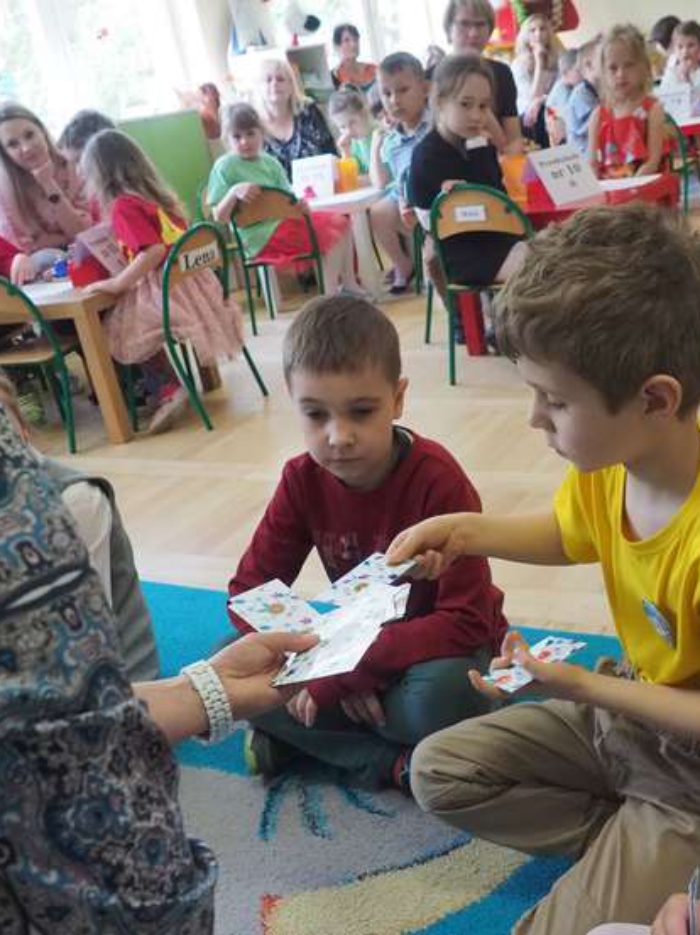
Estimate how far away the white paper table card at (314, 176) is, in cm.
635.2
